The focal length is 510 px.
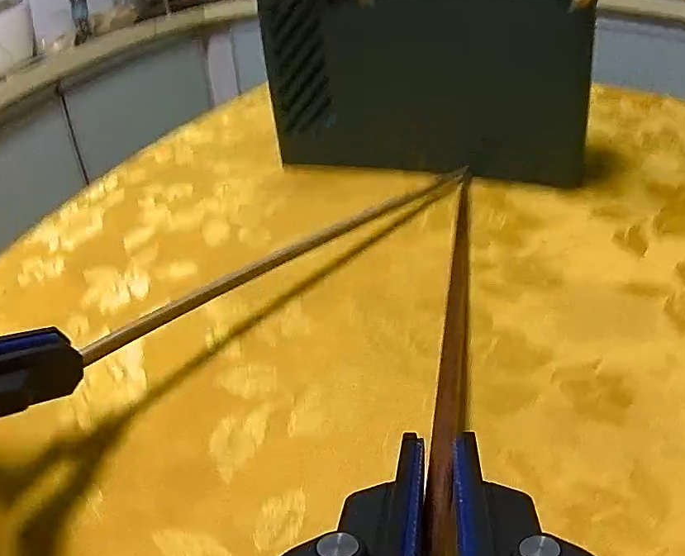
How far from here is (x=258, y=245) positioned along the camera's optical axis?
0.903ft

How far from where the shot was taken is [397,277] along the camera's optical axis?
23.2 centimetres

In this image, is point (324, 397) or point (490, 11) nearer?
point (324, 397)

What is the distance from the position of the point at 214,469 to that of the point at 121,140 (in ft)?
3.186

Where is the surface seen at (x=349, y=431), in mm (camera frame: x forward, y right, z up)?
(163, 1, -50)

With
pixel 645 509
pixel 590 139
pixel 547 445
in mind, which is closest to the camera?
pixel 645 509

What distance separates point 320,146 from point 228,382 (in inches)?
7.98

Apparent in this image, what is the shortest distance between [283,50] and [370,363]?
0.228m

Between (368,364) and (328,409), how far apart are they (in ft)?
0.081

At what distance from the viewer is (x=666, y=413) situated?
14.3 cm

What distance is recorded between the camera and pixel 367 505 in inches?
3.45

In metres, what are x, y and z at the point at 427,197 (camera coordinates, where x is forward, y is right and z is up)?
(0.294, 0.049, 0.047)

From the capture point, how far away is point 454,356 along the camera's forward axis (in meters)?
0.169

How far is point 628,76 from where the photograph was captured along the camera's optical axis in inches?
32.48

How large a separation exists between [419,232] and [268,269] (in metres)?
0.081

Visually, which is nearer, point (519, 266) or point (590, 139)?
point (519, 266)

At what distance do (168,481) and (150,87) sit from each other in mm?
1050

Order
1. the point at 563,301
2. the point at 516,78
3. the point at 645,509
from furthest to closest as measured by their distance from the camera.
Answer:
1. the point at 516,78
2. the point at 563,301
3. the point at 645,509

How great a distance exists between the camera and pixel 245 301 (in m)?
0.233

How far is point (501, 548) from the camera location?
0.227 feet

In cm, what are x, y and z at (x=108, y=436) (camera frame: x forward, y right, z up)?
(17.6, -9.3, -5.7)

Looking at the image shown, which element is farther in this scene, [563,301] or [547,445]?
[563,301]

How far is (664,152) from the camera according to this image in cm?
32.8
